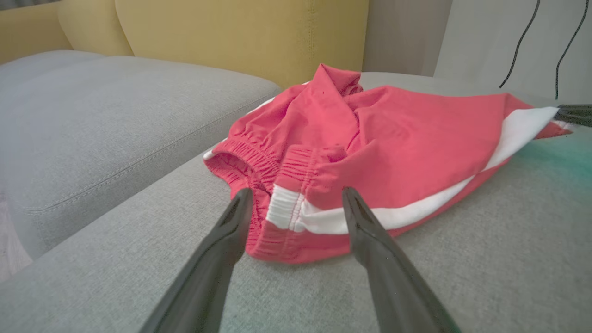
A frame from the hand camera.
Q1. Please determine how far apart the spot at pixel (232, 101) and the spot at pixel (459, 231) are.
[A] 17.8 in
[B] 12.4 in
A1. A

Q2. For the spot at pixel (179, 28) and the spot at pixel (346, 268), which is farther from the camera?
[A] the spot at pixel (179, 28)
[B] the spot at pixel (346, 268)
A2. A

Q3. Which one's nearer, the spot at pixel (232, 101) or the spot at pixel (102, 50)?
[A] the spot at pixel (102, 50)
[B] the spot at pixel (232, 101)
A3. B

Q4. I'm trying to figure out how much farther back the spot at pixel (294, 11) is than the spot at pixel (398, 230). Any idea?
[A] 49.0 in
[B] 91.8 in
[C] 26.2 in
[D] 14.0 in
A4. D

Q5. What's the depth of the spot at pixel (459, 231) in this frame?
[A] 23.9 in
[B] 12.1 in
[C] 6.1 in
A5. C

